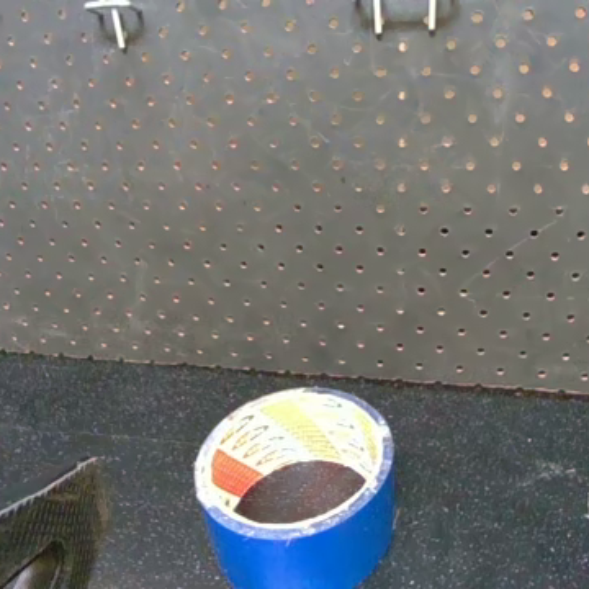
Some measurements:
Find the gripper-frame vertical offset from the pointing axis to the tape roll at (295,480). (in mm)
down 154
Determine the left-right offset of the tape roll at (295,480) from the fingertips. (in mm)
left 32
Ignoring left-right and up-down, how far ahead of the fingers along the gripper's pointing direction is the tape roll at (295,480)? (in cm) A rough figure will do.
14
